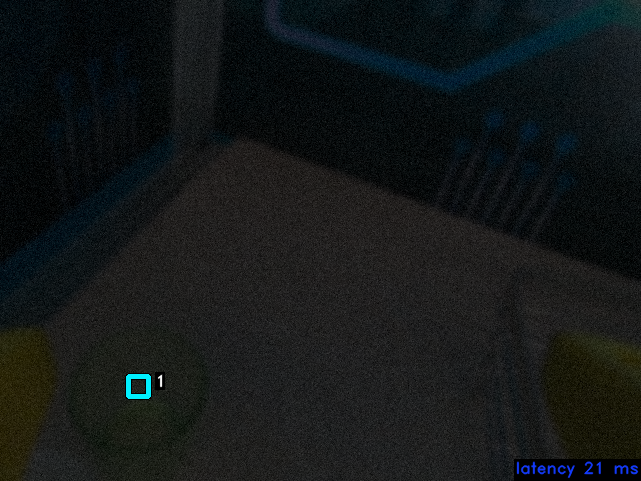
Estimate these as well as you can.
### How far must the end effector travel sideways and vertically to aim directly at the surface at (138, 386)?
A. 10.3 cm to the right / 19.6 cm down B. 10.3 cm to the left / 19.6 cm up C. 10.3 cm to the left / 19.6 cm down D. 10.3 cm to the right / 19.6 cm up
C

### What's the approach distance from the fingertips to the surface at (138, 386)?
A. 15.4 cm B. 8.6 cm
A

